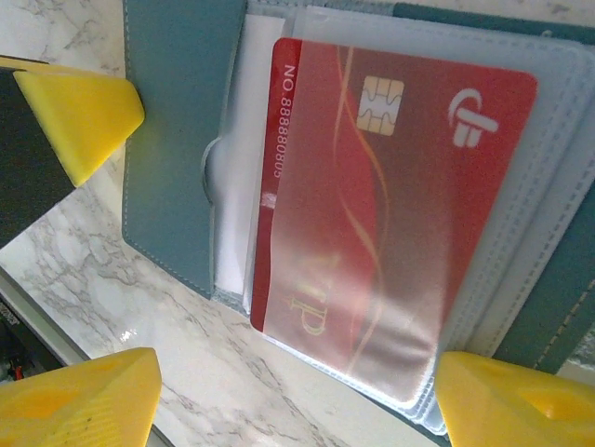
Query: What is the distance between the camera and the spot at pixel <67, 398>? Use millimeters.
Result: Around 70 mm
Query: Report the depth value at the spot at pixel <147, 244>. Use millimeters.
Result: Around 156 mm
Query: What distance separates the spot at pixel <454, 151> from the camera? Use millimeters.
Result: Around 71 mm
Query: Distance of the spot at pixel <451, 148> from camera < 30 mm? (Y/N)
Result: N
Query: please estimate depth for the spot at pixel <275, 414>
Use millimeters.
Result: Around 148 mm
Query: For this image, determine the depth of the spot at pixel <439, 49>. Use millimeters.
Result: Around 73 mm
Query: Can you measure the spot at pixel <275, 414> to the spot at pixel <451, 148>? Use millimeters.
Result: Around 126 mm
